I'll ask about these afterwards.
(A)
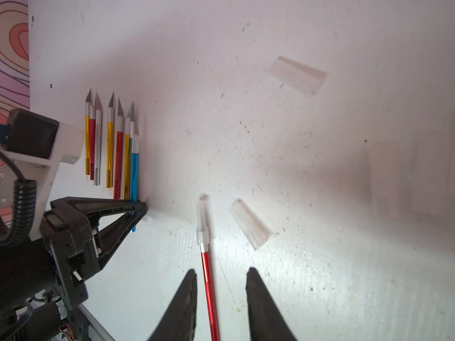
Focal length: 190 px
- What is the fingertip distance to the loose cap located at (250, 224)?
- 3.2 inches
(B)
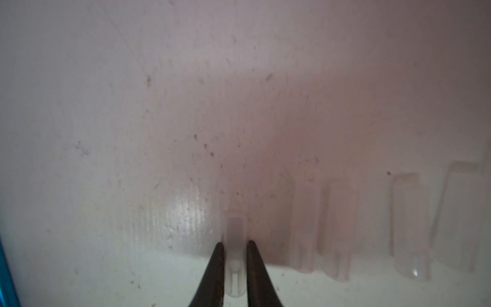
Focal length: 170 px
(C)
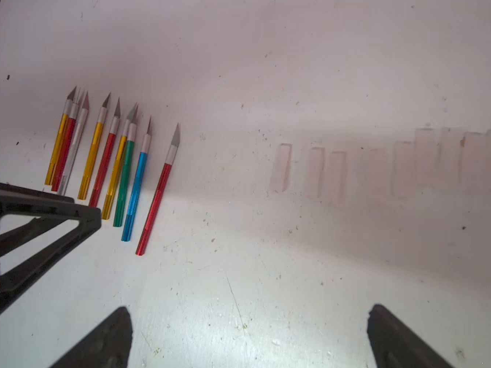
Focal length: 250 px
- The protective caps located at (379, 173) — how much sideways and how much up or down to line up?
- Right by 4.0 inches, up by 0.1 inches
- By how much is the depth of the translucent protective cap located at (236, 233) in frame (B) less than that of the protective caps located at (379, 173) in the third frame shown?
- 4.1 inches
